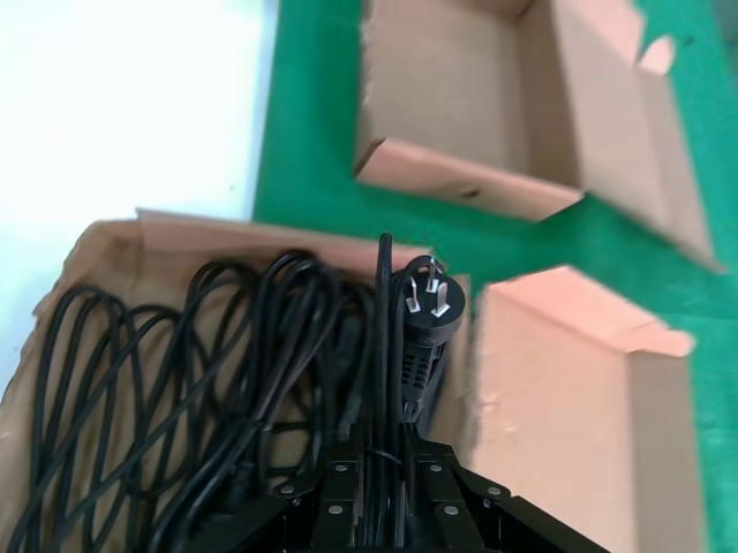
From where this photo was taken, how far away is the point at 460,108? 40.4 cm
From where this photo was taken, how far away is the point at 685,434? 35.2 cm
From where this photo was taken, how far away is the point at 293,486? 10.8 cm
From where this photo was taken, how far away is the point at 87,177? 29.0 cm
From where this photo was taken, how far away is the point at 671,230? 44.0 cm
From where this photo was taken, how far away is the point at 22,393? 21.7 cm
